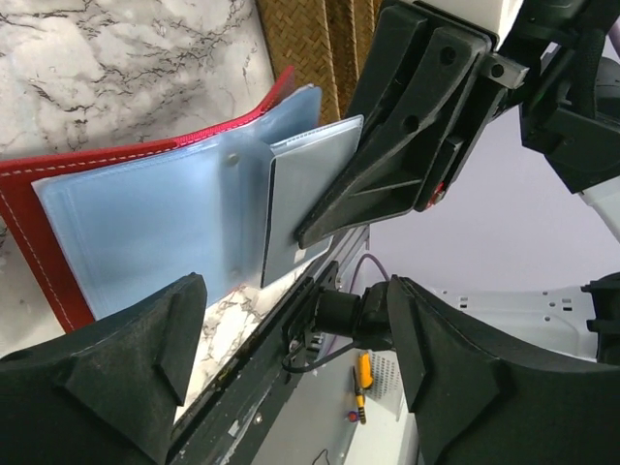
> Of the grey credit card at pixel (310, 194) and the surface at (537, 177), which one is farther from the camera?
surface at (537, 177)
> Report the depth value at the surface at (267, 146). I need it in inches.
6.0
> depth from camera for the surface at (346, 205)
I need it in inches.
8.0
